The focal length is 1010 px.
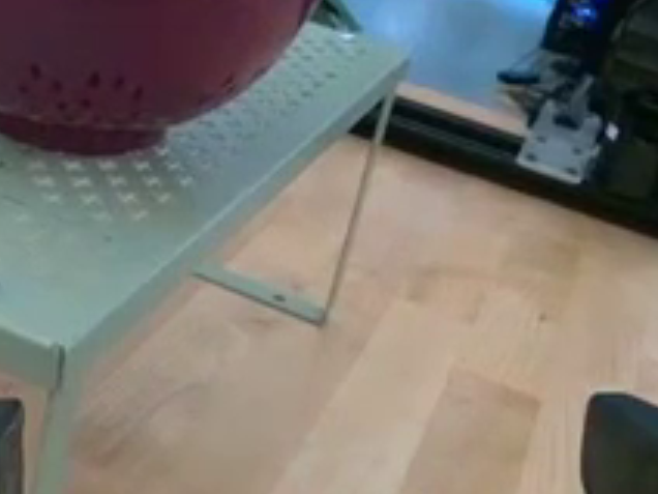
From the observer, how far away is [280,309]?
0.553 metres

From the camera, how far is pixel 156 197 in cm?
29.3

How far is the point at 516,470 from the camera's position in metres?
0.479

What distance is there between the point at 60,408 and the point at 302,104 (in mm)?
202

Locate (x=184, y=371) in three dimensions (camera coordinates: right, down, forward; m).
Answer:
(-0.071, 0.060, 0.481)

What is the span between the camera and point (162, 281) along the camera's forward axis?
25.9cm

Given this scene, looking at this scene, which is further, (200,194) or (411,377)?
(411,377)

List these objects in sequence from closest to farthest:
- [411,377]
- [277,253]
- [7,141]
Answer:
[7,141]
[411,377]
[277,253]

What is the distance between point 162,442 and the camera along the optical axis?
1.410 ft

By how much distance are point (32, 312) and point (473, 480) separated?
288 millimetres

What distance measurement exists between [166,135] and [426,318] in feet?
0.926

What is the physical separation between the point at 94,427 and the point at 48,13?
0.232 meters

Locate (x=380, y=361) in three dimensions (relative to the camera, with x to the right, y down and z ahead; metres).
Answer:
(0.025, 0.060, 0.532)

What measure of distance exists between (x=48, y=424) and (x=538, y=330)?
16.66 inches

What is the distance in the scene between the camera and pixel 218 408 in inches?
18.15

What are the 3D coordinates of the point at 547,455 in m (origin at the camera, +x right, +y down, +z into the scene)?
(0.102, 0.100, 0.496)

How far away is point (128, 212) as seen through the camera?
281mm

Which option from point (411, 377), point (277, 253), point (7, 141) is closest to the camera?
point (7, 141)

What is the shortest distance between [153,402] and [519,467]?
0.174 metres

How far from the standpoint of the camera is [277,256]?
60.7 centimetres

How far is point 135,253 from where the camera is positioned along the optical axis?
0.260 metres
